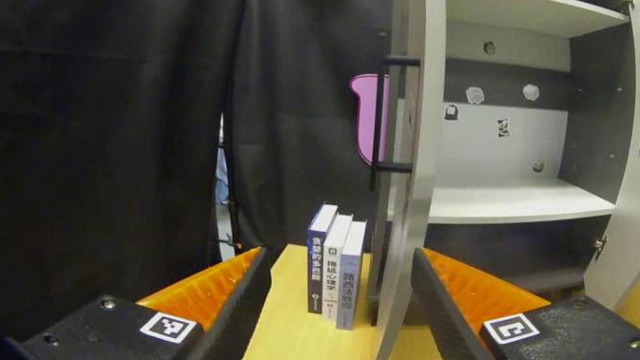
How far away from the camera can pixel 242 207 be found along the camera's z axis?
2.783 ft

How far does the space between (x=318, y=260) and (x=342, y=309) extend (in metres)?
0.141

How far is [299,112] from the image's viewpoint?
0.784 meters

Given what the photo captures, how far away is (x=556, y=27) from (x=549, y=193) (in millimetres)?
445

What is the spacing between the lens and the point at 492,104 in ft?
2.050

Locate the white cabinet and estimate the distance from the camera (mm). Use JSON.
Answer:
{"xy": [526, 12], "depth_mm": 422}

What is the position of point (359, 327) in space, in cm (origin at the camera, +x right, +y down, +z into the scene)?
(8.1, 39.5, 62.9)

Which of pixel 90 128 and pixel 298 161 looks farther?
pixel 298 161

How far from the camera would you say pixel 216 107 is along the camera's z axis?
663mm

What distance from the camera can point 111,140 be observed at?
0.388m

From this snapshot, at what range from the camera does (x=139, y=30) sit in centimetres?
37.5

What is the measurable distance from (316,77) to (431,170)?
0.629 m

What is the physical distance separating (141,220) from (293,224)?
499 mm

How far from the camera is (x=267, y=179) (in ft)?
2.749

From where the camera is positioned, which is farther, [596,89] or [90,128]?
[596,89]

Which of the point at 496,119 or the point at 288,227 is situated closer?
the point at 496,119

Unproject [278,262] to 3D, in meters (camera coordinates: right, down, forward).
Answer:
(-0.127, 0.288, 0.889)

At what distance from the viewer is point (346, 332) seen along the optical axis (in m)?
0.614

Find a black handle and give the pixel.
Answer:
[378,123]
